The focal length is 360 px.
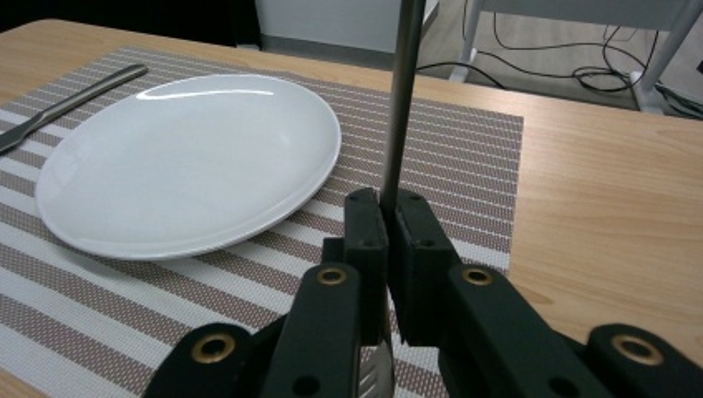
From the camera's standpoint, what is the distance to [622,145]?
273 millimetres

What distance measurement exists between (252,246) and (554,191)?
0.198 metres

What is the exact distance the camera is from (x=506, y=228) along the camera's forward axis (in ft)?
0.715

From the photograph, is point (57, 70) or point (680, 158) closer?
point (680, 158)

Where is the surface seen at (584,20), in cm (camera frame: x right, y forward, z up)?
(93.7, 143.4, 71.4)

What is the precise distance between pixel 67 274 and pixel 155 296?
0.187ft

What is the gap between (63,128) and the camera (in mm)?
305

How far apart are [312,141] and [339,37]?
63.31 inches

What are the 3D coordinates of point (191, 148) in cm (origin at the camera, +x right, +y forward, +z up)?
(-12.1, 27.3, 3.8)

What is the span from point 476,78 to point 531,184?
152.4cm

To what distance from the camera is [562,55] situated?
176.9cm

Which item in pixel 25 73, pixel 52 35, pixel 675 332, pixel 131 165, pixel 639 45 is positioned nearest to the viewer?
pixel 675 332

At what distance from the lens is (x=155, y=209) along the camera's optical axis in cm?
22.9

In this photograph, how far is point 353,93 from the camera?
33.4 cm

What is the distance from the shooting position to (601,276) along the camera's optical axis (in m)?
0.194

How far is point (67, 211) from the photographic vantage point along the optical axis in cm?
21.6
